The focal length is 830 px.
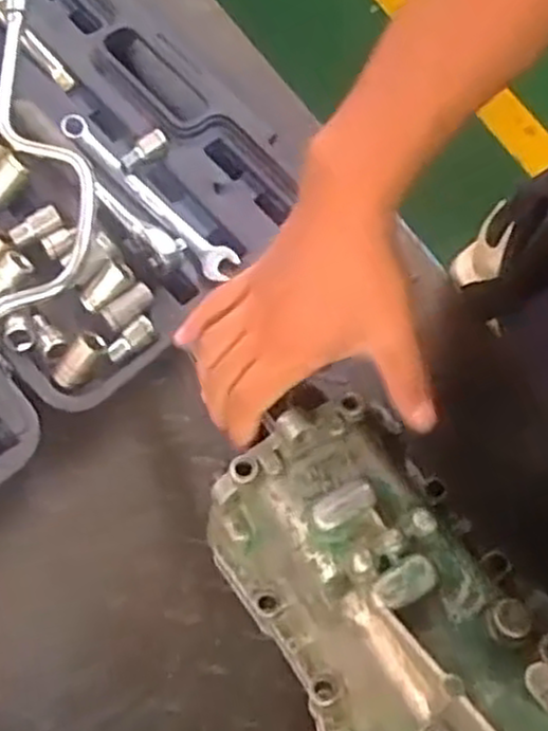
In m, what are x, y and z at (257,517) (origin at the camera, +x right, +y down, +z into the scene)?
(-0.009, 0.085, 0.469)

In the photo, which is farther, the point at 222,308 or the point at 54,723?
the point at 54,723

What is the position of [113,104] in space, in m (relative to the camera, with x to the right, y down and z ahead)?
(-0.139, -0.227, 0.706)

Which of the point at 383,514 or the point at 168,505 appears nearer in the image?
the point at 383,514

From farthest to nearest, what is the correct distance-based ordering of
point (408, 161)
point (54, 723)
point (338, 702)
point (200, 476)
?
point (200, 476) → point (54, 723) → point (338, 702) → point (408, 161)

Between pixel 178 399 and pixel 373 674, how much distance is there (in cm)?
28.9

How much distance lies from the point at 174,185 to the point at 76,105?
114mm

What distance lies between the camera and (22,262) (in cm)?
63.4

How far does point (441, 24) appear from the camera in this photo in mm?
385

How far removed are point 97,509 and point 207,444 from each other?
9.4 cm

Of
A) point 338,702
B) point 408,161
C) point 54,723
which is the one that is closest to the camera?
point 408,161

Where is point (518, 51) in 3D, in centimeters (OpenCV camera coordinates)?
(11.5, -14.7, 38.7)

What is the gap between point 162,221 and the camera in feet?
2.160

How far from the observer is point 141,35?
73.0 centimetres

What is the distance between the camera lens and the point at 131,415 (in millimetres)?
632

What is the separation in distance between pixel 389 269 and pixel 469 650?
0.607ft

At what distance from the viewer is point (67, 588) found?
0.599 m

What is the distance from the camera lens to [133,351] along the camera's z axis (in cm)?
61.9

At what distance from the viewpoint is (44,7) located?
729 millimetres

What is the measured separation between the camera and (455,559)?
42.0cm

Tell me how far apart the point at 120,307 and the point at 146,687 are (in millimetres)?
269

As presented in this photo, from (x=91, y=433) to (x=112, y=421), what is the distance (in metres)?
0.018

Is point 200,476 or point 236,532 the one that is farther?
point 200,476
